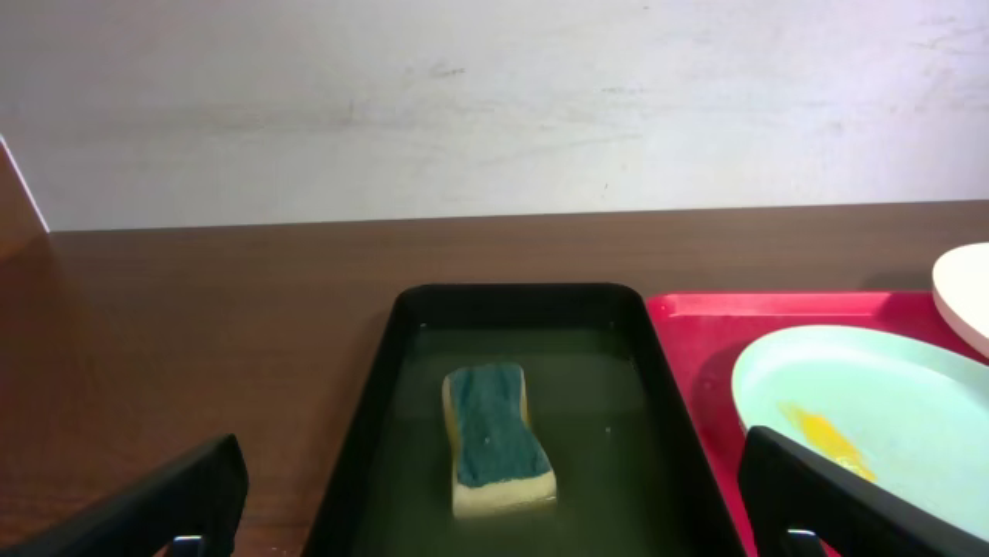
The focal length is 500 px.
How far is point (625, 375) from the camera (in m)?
0.357
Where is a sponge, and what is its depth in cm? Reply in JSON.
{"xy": [502, 471], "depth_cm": 25.8}
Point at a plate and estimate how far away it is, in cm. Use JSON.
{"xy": [867, 393], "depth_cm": 33.4}
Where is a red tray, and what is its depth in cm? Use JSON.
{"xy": [708, 324], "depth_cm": 41.2}
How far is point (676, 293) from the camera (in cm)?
46.0
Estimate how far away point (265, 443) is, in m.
0.319
